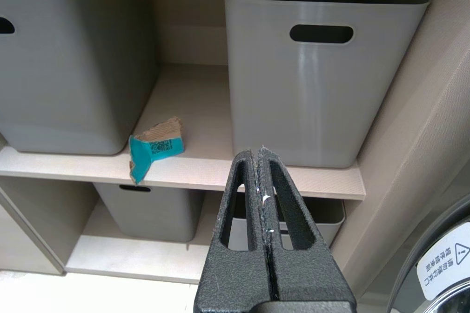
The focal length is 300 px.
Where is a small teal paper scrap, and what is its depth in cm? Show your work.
Location: (156, 149)
Opposite edges: (129, 162), (182, 139)
Size in the image = sqrt((182 - 129)**2 + (162 - 139)**2) = 58 px
Actual size ~ 11.1 cm
Depth = focal length * actual size / size in the image = 300 * 11.1 / 58 = 57.4 cm
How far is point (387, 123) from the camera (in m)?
0.46
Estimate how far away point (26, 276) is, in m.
0.87
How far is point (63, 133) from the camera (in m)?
0.55
